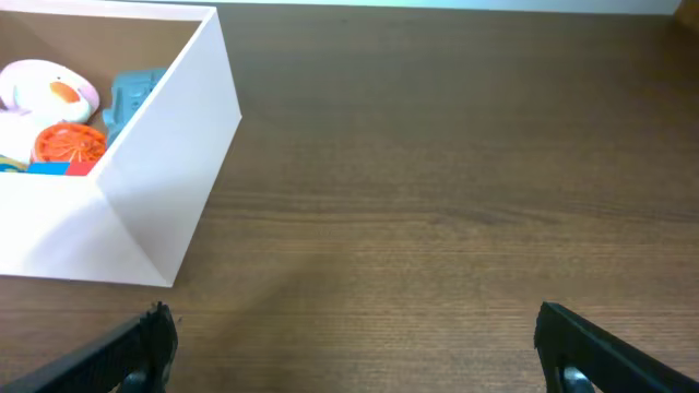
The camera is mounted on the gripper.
- Along the gripper's pointing direction, would the orange toy lie beyond a 300 millimeters advance? Yes or no?
- no
- Does reaching the box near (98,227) mean moving the hand left or right?
- In this image, the box sits on the gripper's left.
- How far ahead of your fingertips is the box, counting only the way the gripper faces?
- The forward offset of the box from the gripper's fingertips along the tool axis is 80 millimeters.
- What planar move lines the claw up with the orange toy, no forward motion?
- The end effector points straight at the orange toy after shifting 194 millimeters left and 3 millimeters up.
